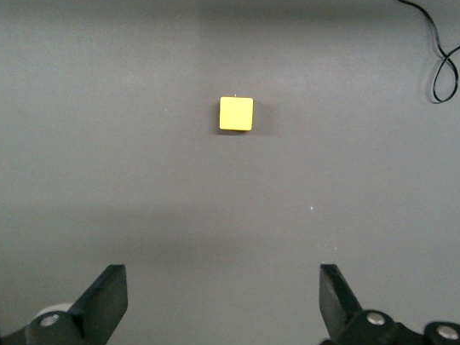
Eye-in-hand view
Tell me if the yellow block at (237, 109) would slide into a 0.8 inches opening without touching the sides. no
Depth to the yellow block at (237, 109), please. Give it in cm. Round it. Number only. 51
